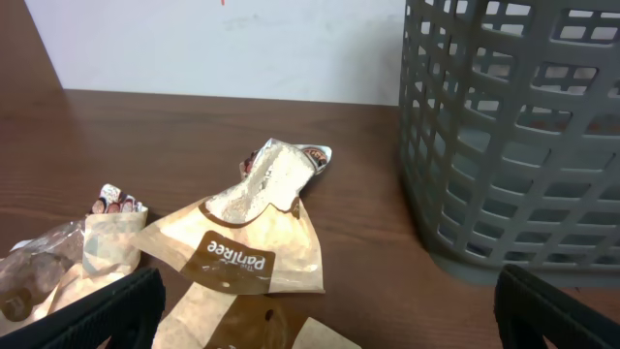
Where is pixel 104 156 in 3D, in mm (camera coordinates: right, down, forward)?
(-288, -26, 431)

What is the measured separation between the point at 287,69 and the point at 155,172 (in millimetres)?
299

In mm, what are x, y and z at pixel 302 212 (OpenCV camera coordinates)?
(-10, 38, 321)

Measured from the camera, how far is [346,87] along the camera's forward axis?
58.7 cm

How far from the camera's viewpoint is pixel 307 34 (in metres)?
0.535

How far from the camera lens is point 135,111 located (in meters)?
0.552

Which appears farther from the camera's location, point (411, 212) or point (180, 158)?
point (180, 158)

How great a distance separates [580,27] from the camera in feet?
1.212

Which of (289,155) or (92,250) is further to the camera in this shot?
(289,155)

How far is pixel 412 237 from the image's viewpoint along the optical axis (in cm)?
31.9

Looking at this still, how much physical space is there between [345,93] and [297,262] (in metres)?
0.390

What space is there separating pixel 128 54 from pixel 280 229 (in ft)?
1.637

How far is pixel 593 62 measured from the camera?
14.2 cm

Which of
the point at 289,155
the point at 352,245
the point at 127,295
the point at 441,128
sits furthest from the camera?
the point at 289,155

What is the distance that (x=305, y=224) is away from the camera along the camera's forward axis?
0.314 metres

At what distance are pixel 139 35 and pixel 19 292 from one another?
0.489m

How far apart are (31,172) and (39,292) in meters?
0.245

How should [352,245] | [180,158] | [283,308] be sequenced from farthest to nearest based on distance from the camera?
[180,158] > [352,245] > [283,308]

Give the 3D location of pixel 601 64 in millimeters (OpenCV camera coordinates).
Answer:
(131, -50, 142)

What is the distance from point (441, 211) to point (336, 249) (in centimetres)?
10.6

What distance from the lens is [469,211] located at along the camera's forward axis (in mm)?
222

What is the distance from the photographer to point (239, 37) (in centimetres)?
54.8

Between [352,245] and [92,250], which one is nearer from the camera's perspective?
[92,250]
